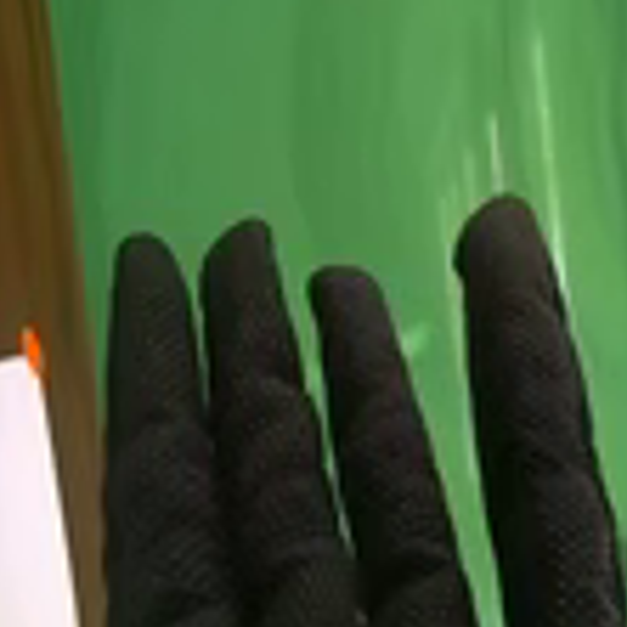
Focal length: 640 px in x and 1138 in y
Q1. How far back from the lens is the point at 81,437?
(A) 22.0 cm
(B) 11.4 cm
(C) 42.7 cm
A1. C

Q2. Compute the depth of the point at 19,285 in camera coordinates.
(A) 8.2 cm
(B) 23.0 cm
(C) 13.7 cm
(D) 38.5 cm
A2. D

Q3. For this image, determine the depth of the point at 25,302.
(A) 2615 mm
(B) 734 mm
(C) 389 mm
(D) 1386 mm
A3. C

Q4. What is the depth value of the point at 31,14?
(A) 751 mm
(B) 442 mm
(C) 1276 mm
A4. B

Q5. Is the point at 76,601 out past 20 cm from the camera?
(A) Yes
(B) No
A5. A

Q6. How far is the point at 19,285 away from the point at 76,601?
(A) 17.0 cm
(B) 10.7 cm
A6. B

